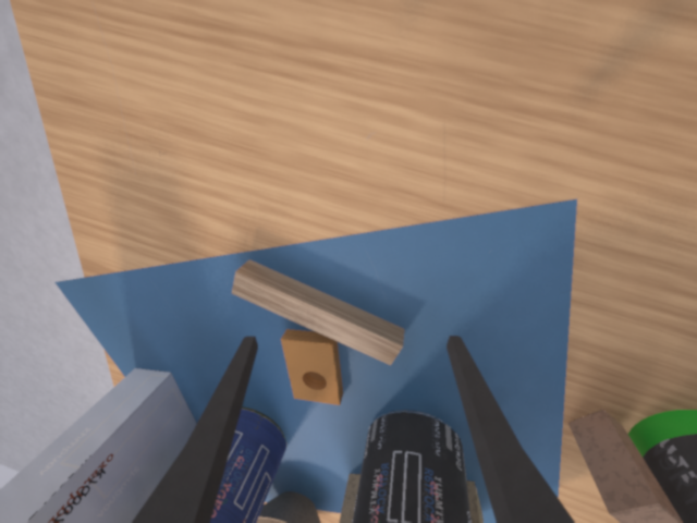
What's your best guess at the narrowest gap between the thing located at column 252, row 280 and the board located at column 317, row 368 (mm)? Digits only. 10
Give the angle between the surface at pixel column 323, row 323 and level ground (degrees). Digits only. 0
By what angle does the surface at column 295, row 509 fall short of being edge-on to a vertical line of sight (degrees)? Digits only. 35
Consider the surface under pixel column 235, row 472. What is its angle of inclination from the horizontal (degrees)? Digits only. 90
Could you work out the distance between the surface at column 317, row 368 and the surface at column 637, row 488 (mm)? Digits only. 185
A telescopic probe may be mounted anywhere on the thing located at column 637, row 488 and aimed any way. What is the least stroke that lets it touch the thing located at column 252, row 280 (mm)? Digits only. 126
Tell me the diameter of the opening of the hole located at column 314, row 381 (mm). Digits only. 19
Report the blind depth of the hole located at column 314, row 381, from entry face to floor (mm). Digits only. 9
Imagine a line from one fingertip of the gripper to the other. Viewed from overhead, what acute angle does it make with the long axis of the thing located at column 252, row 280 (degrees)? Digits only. 21
